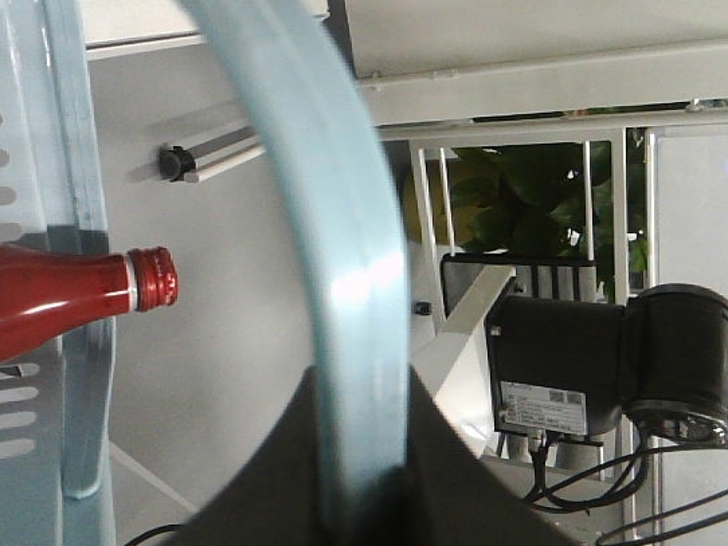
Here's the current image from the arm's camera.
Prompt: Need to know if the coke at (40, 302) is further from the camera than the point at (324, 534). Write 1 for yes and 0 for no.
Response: 1

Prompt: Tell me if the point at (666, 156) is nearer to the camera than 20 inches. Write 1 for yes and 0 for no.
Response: 0

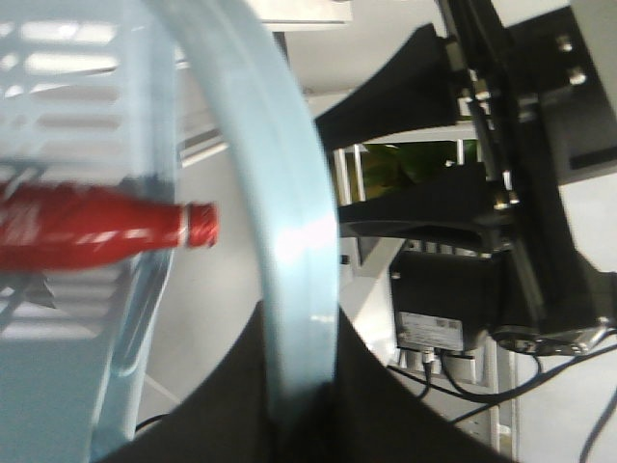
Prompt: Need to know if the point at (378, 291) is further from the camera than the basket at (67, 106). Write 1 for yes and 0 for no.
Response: 1

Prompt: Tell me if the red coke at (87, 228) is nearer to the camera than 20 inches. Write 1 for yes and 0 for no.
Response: 1

